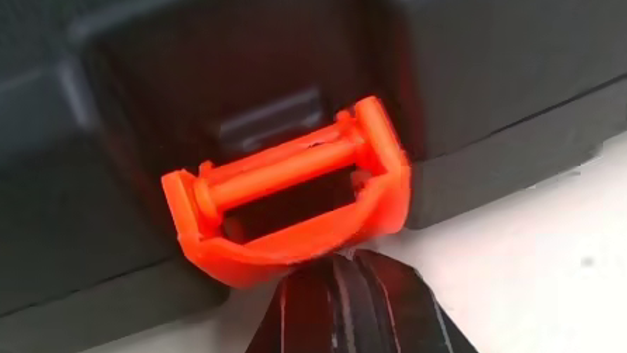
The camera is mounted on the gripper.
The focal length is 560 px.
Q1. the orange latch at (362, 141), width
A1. about 1.5 centimeters

